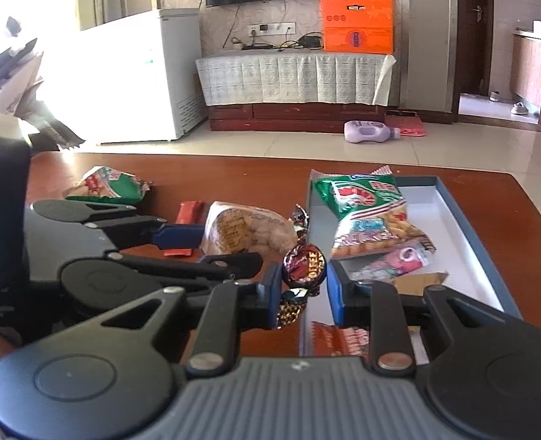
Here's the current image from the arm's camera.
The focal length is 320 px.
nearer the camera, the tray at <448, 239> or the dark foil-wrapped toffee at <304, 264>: The dark foil-wrapped toffee
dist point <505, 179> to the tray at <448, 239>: 23 cm
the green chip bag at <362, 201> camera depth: 30 cm
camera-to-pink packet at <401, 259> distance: 28 cm
